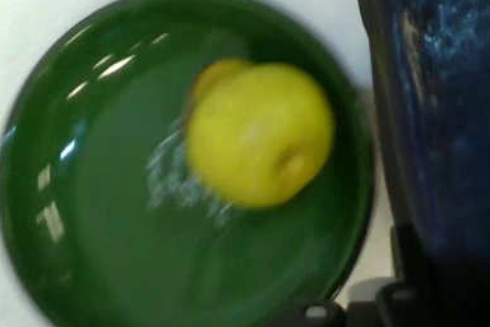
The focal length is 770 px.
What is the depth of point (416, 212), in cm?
15.9
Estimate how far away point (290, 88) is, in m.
0.401
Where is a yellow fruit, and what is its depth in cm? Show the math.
Location: (262, 128)
Opposite edges: (214, 190), (308, 77)
Size in pixels = √((308 − 214)² + (190 − 77)²) = 147 px
Actual size ≈ 7.8 cm
Distance = focal length × actual size ÷ size in pixels = 770 × 7.8 ÷ 147 = 40.9 cm
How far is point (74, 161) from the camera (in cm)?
46.3
